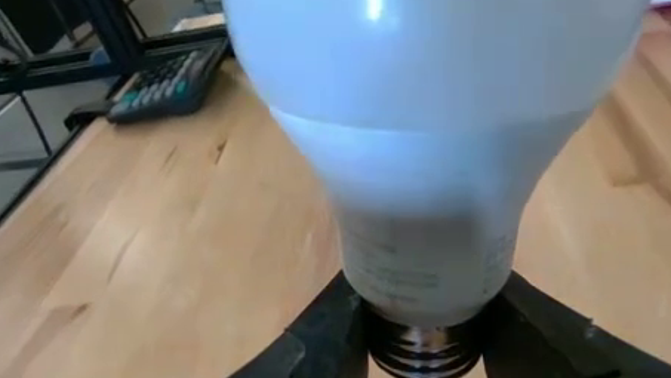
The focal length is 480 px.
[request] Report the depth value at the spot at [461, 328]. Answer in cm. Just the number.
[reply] 8.7
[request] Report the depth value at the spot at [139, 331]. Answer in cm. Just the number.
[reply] 30.8
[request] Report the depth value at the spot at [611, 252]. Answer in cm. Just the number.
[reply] 26.6
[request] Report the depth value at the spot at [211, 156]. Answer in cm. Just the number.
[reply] 45.3
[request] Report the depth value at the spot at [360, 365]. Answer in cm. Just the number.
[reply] 8.6
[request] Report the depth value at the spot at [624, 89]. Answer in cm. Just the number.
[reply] 38.7
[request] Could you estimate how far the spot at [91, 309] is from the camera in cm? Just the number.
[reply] 33.4
